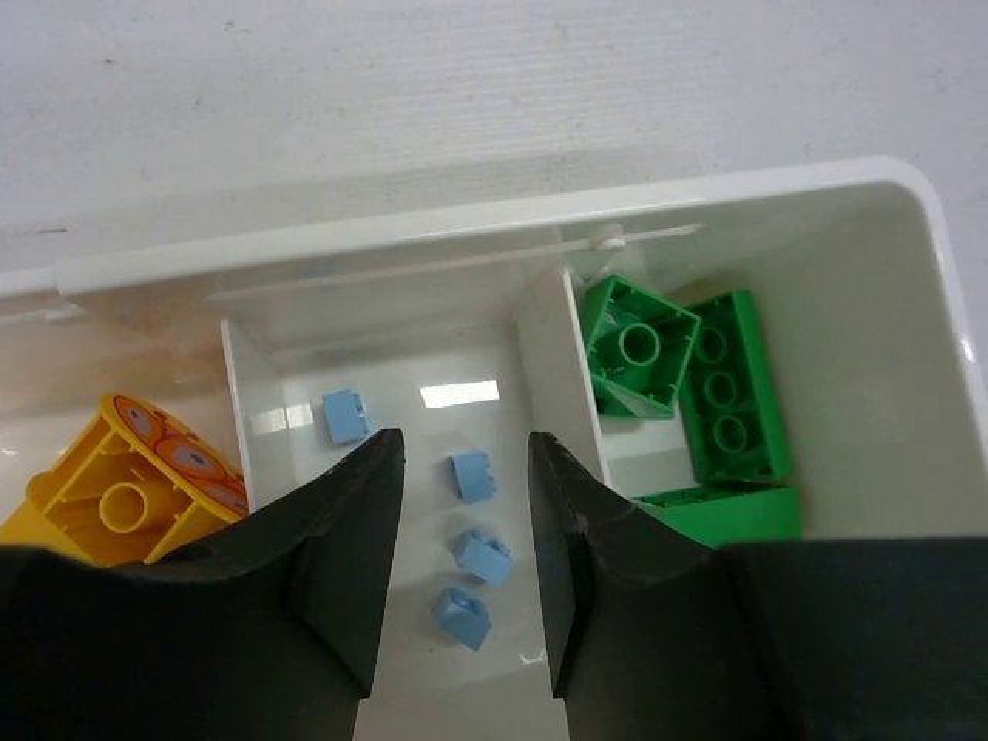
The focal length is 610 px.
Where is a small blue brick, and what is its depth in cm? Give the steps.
Pixel: (460, 613)
Edge pixels: (437, 602), (488, 632)
Size in pixels = √((488 - 437)² + (632 - 602)²) = 59 px
Real size ≈ 1.9 cm
Depth = focal length · real size / size in pixels = 610 · 1.9 / 59 = 19.6 cm
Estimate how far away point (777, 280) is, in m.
0.19
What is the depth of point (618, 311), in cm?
18.3
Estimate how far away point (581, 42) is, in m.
0.24
